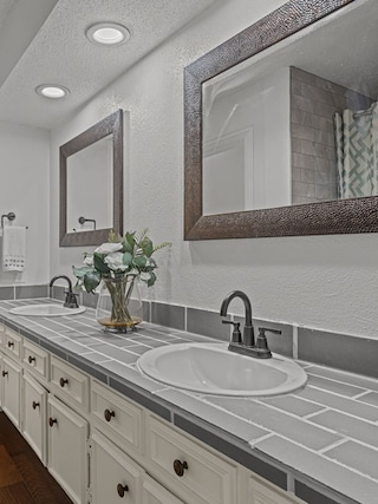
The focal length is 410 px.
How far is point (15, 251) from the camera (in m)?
2.844
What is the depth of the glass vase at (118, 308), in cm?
174.2
